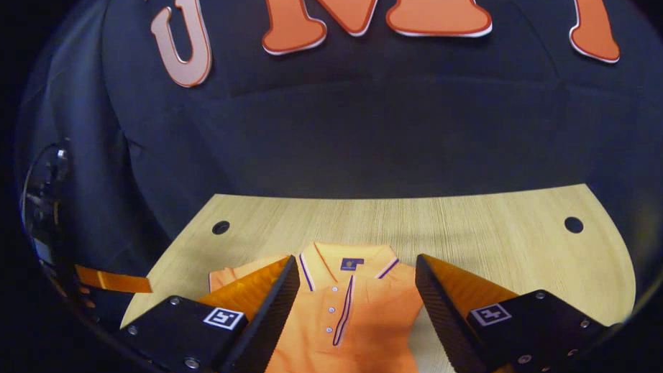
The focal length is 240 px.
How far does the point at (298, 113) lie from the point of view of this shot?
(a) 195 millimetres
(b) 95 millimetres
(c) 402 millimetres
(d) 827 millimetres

(c) 402 millimetres

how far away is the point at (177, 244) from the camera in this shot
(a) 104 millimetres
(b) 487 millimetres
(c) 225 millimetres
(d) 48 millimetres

(b) 487 millimetres

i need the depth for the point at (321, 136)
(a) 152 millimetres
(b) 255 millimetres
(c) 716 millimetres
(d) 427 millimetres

(d) 427 millimetres

